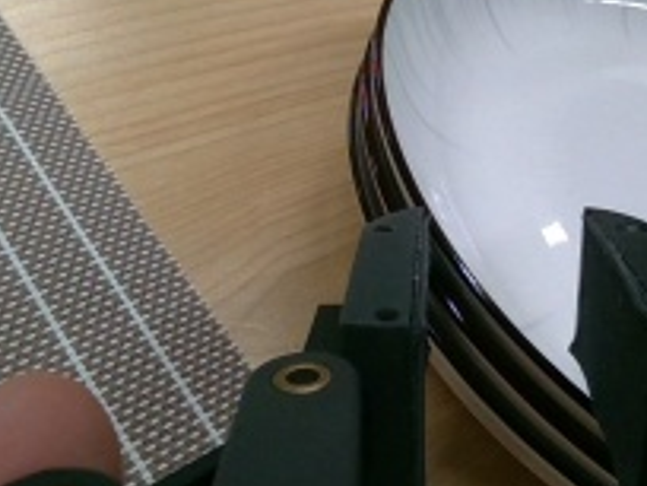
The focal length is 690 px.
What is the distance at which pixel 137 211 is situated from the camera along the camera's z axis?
156mm

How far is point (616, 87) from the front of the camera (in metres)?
0.192

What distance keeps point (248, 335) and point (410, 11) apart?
3.14 inches

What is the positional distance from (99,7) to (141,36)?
0.049 ft

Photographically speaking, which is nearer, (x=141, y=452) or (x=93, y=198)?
(x=141, y=452)

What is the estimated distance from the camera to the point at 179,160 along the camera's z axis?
168 millimetres

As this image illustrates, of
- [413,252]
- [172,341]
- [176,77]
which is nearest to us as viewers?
[413,252]

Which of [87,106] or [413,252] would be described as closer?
[413,252]

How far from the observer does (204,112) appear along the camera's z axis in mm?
180

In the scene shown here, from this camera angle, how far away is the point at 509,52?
0.591ft

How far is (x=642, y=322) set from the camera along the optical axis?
0.230 feet

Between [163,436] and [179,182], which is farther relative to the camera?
[179,182]

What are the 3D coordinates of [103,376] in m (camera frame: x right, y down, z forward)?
(-0.039, 0.024, 0.132)

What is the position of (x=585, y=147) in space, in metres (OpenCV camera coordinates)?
(0.070, -0.026, 0.177)

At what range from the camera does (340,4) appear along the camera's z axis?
0.224 metres

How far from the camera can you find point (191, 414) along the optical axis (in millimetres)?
130

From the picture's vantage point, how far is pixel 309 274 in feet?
0.507

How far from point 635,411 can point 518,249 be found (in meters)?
0.081

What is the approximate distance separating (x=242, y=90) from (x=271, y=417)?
136 mm

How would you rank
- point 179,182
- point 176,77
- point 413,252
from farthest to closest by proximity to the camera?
1. point 176,77
2. point 179,182
3. point 413,252

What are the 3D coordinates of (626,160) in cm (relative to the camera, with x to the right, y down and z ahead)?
(8.3, -2.3, 17.9)
